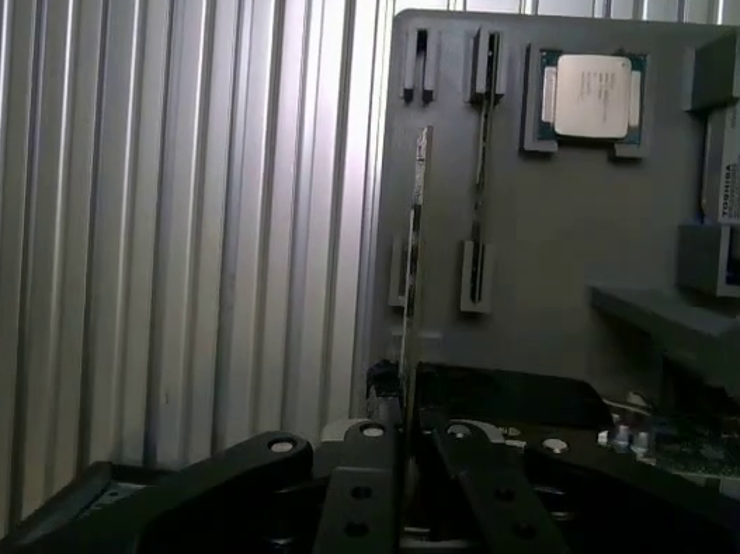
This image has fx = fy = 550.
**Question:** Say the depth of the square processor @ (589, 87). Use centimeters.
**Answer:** 27.8 centimeters

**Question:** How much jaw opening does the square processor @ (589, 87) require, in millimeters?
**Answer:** 43 millimeters

